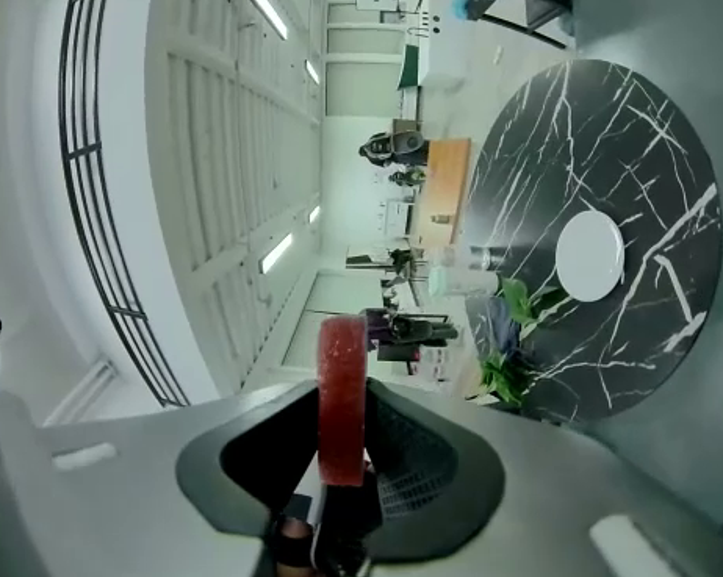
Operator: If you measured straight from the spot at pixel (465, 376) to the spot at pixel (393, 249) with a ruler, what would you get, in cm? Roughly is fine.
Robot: Looks like 466 cm.
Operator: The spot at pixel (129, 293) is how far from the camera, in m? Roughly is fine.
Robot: About 1.72 m from the camera.
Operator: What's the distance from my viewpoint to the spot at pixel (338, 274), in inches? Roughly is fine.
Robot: The spot at pixel (338, 274) sits about 273 in away.
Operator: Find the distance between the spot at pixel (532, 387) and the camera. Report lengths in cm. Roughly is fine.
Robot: It's 48 cm away.
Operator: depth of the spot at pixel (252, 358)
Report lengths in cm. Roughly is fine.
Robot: Roughly 351 cm.
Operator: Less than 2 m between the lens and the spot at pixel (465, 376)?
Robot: No
